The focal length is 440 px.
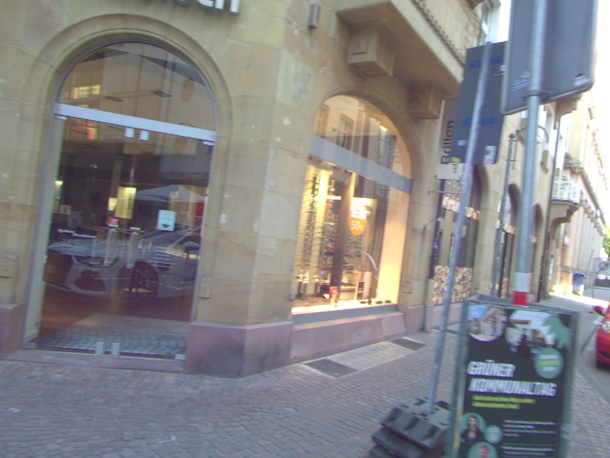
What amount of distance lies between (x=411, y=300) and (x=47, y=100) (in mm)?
5726

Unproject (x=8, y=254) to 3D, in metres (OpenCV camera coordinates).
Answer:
(-2.62, 0.22, 4.25)

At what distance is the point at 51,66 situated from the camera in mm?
4302

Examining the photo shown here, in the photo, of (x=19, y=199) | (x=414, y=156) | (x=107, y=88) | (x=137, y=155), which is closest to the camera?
(x=19, y=199)

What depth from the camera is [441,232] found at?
8014 mm

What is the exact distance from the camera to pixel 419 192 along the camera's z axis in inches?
295

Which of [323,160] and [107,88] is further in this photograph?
[107,88]

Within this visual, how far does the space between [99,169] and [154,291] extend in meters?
13.6

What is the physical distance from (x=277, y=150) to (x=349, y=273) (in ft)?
11.0

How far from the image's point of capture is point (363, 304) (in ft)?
22.2

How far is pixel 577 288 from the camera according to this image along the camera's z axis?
1011 inches

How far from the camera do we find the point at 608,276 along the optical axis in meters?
16.4

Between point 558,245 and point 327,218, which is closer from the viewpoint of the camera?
point 327,218

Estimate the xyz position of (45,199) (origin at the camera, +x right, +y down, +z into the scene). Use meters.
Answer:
(-2.49, -0.28, 4.59)

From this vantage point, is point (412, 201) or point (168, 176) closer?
point (412, 201)

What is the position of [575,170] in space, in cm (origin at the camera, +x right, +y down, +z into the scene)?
(1588, -332, 2443)

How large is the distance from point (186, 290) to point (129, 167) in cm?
953

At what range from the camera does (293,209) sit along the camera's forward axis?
4.83 metres

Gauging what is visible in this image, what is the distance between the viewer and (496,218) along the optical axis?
1124 centimetres

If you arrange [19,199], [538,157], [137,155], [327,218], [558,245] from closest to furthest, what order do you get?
[538,157] → [19,199] → [327,218] → [137,155] → [558,245]

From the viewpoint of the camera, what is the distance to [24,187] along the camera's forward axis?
168 inches

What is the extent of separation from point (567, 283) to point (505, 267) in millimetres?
14299

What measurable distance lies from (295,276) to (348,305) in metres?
1.60
